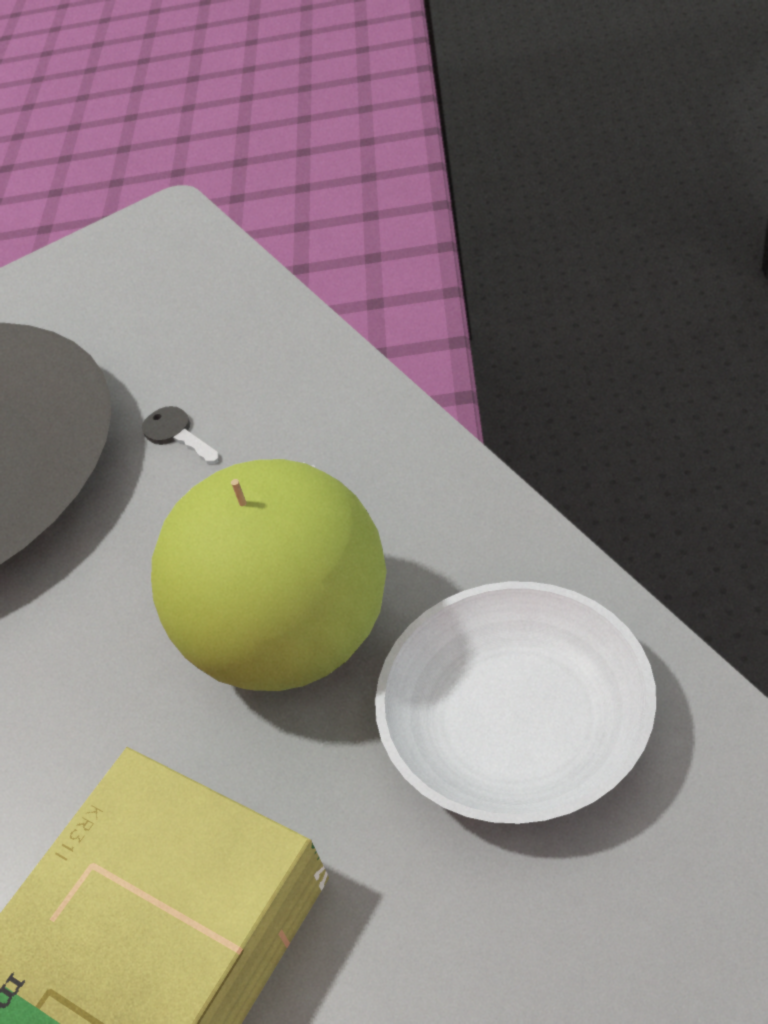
In reality, the bowl at column 515, row 702 is 8.9 centimetres wide.
The actual distance between the bowl at column 515, row 702 and the key at column 177, row 431 is close to 20.4 centimetres.
Of the bowl at column 515, row 702 and the key, the one in front from the camera's view is the bowl.
